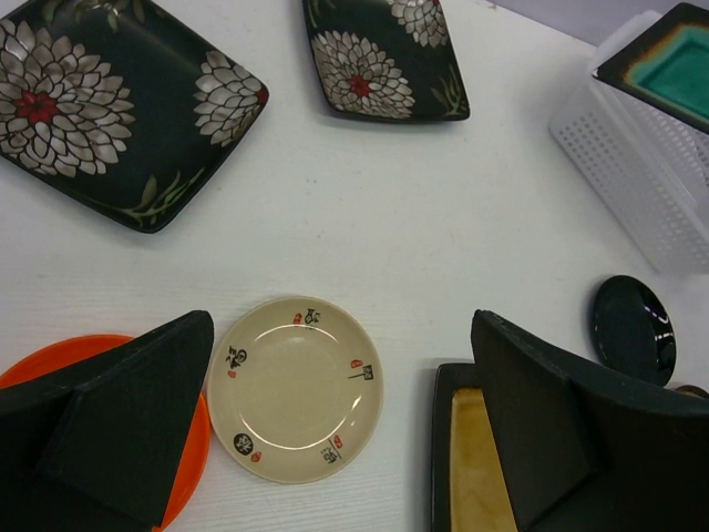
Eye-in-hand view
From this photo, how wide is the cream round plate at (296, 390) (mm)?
Looks like 149 millimeters.
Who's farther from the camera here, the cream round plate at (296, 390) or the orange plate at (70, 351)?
I think the cream round plate.
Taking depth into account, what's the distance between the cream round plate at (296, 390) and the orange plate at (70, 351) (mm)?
Somewhere around 170 millimeters.
